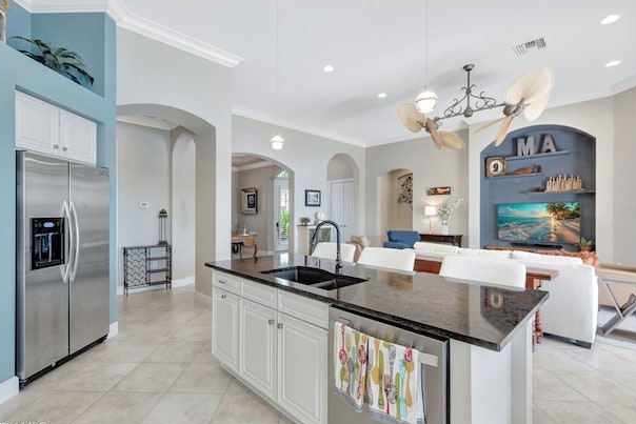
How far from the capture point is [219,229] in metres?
4.04

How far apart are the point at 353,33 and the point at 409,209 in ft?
20.8

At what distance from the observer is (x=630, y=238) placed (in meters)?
4.78

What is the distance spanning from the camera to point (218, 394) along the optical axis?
2.21 meters

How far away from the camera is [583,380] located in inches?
97.1

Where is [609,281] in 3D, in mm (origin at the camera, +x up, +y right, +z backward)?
(-751, 3131, -3316)

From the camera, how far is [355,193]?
27.8 feet

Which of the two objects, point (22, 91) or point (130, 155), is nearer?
point (22, 91)

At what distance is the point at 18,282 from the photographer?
2224 millimetres

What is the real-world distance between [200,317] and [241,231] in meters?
6.10

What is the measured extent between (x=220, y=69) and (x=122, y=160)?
244 cm

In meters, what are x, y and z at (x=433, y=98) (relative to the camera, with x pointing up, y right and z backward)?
(1.14, 1.15, -3.07)

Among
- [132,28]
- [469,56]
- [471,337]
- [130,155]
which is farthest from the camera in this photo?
[130,155]

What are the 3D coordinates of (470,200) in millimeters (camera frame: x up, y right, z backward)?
(241, 3229, -6509)

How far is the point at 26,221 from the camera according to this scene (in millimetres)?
2255

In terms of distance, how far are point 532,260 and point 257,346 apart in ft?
9.79

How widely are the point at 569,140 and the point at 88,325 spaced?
26.6 feet

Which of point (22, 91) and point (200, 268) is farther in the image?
point (200, 268)

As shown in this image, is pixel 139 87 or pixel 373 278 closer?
pixel 373 278

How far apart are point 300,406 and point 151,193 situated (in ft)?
15.8

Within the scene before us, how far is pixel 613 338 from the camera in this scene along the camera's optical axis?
3304 mm

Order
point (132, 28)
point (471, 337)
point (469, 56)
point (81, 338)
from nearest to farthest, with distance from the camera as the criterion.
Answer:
point (471, 337)
point (81, 338)
point (132, 28)
point (469, 56)

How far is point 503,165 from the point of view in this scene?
6511 millimetres
